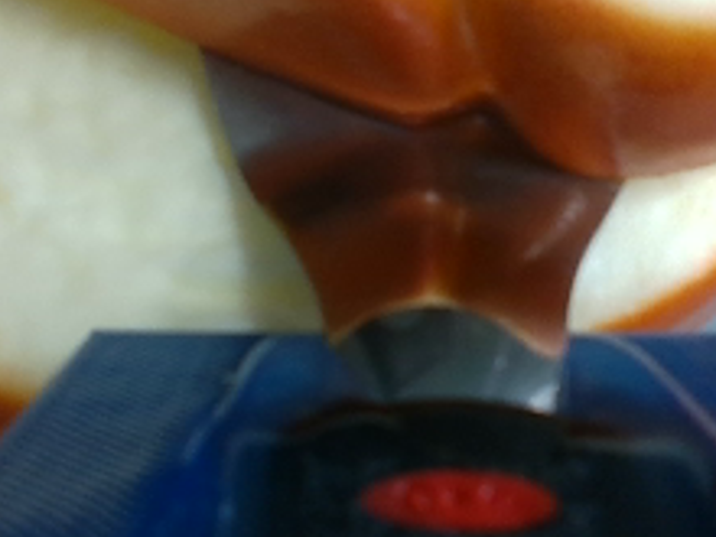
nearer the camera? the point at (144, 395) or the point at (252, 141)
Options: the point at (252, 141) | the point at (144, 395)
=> the point at (144, 395)
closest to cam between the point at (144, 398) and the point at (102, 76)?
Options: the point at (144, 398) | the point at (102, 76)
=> the point at (144, 398)
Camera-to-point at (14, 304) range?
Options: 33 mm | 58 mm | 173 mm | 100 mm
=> 100 mm
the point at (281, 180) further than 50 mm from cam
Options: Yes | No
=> Yes
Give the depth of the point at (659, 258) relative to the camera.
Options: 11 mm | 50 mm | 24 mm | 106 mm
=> 106 mm
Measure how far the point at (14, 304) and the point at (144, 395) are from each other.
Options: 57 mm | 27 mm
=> 27 mm
